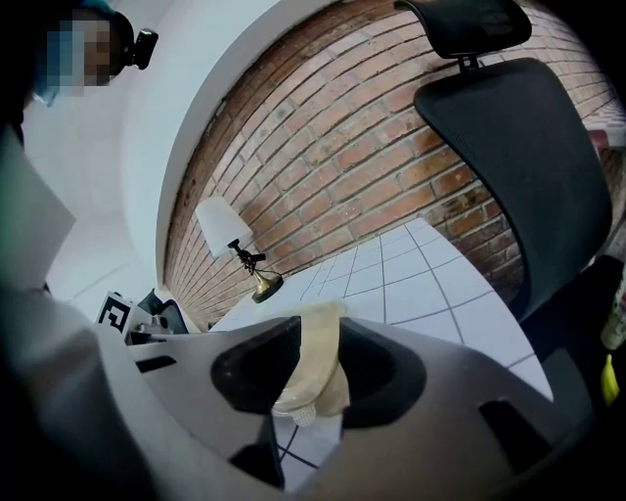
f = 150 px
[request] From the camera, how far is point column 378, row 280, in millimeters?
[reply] Close to 219mm.
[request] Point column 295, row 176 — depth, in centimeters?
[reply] 41.1cm, roughly.
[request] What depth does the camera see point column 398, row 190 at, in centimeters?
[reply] Looks like 33.5cm.
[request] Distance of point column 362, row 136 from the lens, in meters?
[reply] Around 0.311m.
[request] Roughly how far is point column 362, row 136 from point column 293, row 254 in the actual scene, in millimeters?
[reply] Best guess: 422mm.
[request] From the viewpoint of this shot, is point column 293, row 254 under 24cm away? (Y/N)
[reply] N
